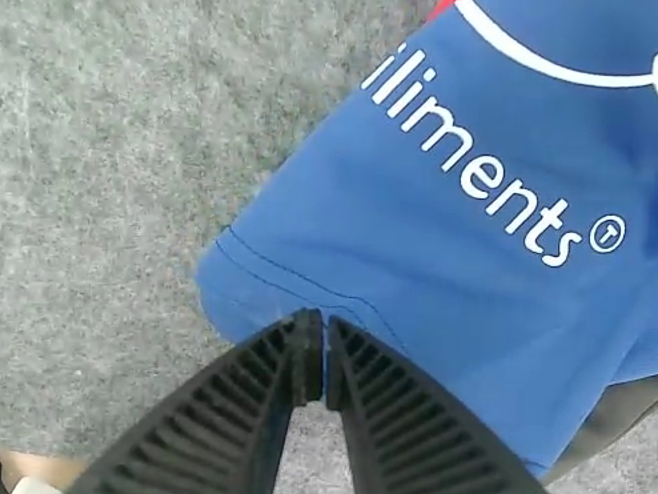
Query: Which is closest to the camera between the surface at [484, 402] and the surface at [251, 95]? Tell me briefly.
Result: It looks like the surface at [484, 402] is nearer.
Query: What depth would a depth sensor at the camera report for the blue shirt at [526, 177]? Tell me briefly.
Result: The blue shirt at [526, 177] sits about 18.1 cm away.
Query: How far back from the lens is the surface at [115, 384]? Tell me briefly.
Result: 26.7 cm.
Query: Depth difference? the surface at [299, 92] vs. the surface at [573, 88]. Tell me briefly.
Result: Roughly 6.8 cm farther from the camera.
